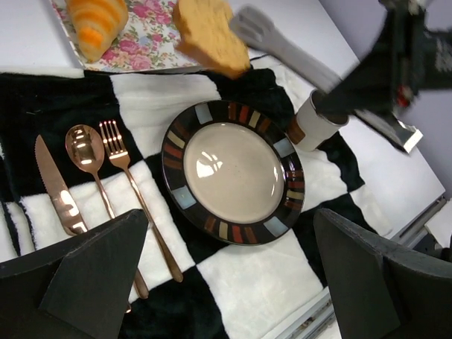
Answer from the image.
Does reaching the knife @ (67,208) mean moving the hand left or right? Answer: left
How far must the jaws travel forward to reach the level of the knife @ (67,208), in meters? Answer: 0.089 meters
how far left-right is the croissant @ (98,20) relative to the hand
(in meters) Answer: left by 0.185 meters
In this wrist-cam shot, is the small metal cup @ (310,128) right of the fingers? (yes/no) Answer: yes
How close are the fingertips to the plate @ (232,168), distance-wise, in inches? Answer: 10.9 inches
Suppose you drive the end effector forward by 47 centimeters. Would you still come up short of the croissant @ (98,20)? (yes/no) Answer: no
